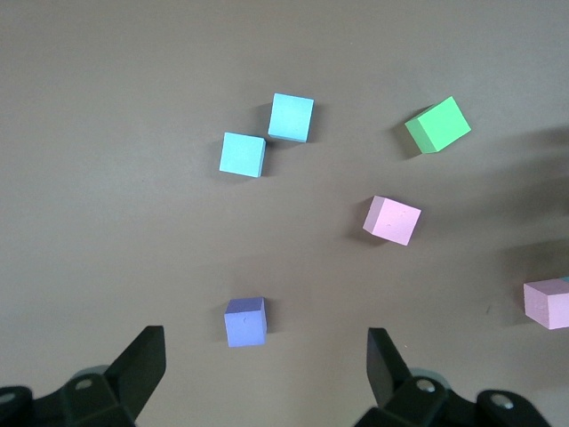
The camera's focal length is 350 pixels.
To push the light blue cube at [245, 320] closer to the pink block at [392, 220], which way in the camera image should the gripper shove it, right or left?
Right
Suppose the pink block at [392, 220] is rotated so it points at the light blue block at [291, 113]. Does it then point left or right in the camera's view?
Left
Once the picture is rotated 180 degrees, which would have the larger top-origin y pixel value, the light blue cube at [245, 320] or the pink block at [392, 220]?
The pink block
